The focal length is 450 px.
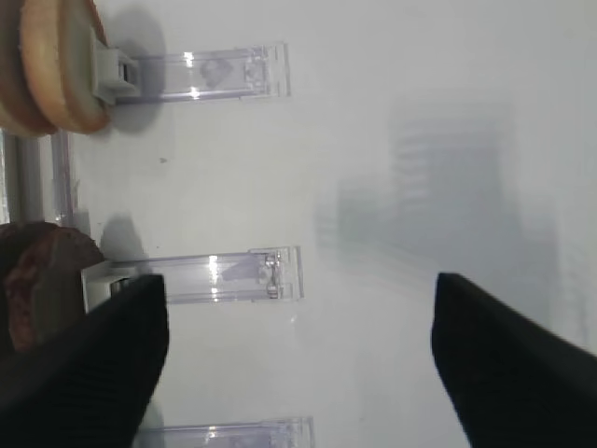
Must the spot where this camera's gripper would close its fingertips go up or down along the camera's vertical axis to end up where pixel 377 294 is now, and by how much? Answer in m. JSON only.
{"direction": "down", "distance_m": 0.036}

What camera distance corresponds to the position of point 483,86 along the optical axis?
319 mm

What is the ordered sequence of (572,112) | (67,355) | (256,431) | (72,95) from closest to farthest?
1. (67,355)
2. (72,95)
3. (572,112)
4. (256,431)

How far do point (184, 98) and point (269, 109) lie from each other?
62mm

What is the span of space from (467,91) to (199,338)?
262mm

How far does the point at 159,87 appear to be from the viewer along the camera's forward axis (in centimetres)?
33.1

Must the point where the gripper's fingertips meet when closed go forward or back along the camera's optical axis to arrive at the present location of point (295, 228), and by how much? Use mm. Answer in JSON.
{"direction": "forward", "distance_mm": 208}

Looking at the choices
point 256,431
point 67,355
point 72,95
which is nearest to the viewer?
point 67,355

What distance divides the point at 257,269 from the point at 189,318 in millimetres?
63

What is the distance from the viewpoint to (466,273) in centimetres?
32.5

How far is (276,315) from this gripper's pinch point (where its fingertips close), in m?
0.219

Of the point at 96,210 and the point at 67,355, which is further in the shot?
the point at 96,210

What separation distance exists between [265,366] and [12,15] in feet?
0.890

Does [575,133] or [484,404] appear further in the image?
[575,133]

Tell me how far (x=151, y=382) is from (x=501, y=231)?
0.278m

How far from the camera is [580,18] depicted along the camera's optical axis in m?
0.313

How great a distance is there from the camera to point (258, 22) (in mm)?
326

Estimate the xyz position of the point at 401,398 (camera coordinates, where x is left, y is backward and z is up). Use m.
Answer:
(-0.073, -0.332, -0.136)

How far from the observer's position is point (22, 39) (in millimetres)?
245

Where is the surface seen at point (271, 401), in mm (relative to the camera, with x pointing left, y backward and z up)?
(21, -336, -141)

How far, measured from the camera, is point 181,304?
13.26 inches

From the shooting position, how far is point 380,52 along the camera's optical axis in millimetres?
322

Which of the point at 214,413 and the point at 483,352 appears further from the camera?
the point at 214,413

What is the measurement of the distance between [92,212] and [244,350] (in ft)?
0.497

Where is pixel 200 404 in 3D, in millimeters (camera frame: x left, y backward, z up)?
(75, -339, -144)

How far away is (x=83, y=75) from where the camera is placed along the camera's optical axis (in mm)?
275

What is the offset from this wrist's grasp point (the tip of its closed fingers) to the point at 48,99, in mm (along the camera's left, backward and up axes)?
(139, -132, 86)
